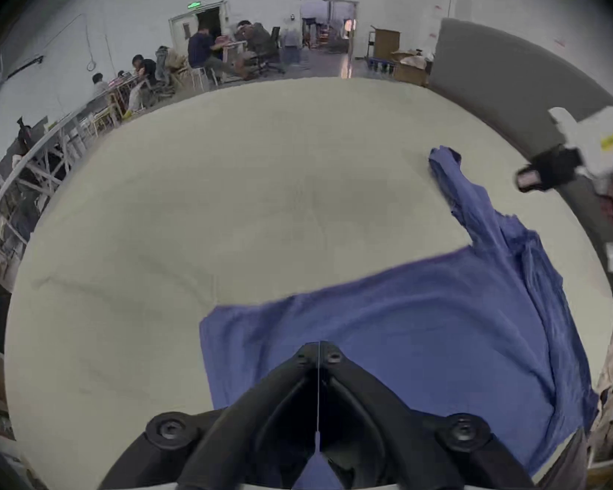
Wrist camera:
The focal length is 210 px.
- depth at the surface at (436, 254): 25.0 centimetres
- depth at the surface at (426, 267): 23.7 centimetres
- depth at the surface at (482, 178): 36.5 centimetres
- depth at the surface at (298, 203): 30.4 centimetres
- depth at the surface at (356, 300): 21.6 centimetres
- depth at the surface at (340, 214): 29.0 centimetres
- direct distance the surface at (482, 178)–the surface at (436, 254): 31.4 centimetres
